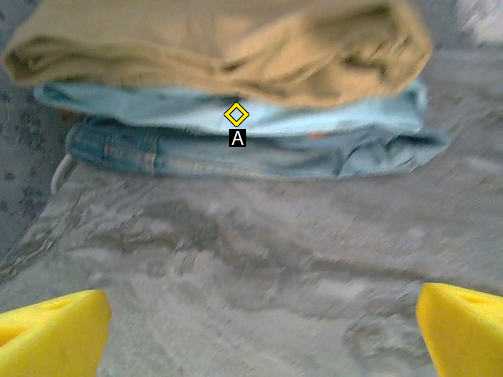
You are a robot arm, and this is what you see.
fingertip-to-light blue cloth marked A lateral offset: Left 20 millimetres
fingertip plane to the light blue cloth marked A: 201 millimetres
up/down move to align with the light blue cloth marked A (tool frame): Up 15 millimetres
